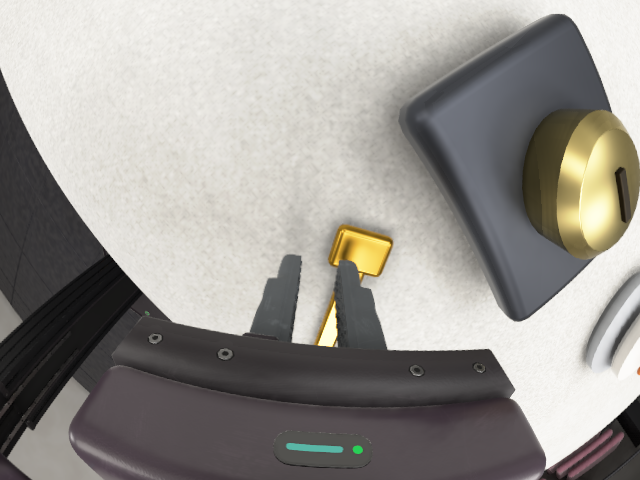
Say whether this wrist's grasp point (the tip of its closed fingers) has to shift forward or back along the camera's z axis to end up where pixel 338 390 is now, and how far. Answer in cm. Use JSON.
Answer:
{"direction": "back", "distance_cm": 10.3}

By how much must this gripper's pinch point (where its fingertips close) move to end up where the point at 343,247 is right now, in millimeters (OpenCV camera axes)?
(15, -14, 11)

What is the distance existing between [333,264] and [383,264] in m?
0.032

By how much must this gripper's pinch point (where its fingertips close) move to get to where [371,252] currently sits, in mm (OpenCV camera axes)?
(33, -11, 12)

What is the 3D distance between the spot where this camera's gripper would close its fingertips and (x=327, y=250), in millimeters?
27

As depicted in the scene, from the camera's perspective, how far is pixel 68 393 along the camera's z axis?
147.4cm

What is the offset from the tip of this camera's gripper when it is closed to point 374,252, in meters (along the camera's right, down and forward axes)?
(0.035, -0.011, 0.012)

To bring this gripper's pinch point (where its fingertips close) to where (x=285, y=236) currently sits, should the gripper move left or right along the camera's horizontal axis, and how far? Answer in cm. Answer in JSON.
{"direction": "left", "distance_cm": 2.1}

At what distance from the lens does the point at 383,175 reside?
16.7 cm

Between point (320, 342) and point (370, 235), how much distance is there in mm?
91

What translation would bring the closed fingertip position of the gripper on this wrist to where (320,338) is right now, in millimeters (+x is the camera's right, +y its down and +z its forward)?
(1, 55, 40)

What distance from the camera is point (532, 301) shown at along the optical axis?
14.1 cm

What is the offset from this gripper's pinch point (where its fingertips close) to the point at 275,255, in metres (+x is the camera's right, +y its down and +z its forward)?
(-0.029, -0.009, 0.025)

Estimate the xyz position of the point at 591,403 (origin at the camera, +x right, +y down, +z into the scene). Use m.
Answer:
(0.539, 0.325, 0.306)

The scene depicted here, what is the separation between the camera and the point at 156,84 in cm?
14.4

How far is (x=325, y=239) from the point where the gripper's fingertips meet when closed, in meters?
0.028

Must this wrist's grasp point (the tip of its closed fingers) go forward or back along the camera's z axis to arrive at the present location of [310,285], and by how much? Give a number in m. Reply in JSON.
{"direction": "forward", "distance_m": 0.033}

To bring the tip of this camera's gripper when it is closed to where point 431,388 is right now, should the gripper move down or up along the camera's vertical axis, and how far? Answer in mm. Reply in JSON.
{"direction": "down", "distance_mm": 19}

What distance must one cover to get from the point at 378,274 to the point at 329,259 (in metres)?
0.034

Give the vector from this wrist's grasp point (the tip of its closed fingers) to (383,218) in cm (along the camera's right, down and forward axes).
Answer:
(4.1, -3.3, 1.5)
